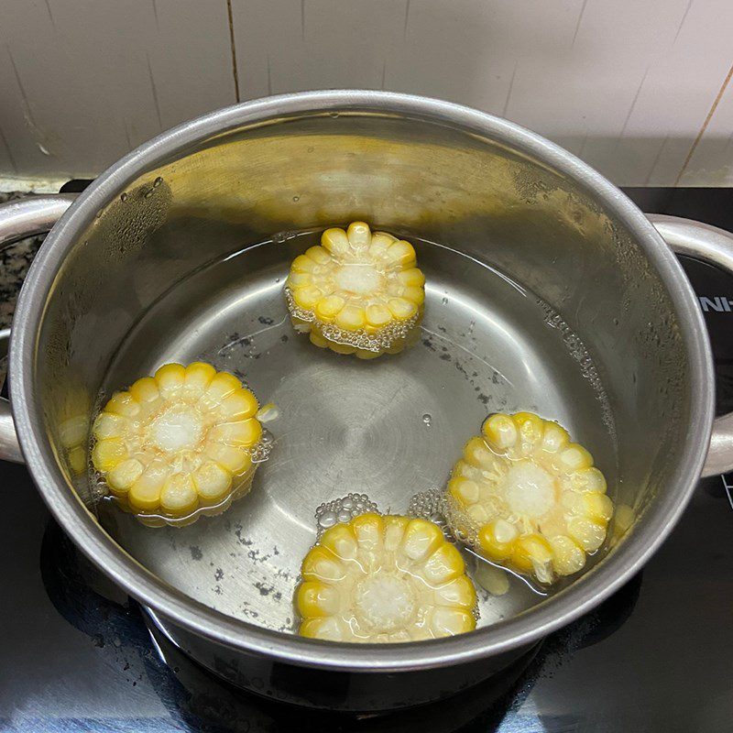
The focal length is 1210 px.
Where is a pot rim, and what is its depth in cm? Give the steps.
Pixel: (300, 645)
Edge pixels: (15, 354), (702, 453)
Size in pixels = √((702 - 15)² + (453 - 354)²) = 694 px
True size ≈ 20.5 cm
Distance from the camera = focal length × true size / size in pixels = 1210 × 20.5 / 694 = 35.7 cm
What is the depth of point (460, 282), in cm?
49.3
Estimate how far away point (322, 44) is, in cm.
45.1
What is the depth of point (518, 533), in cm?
42.6
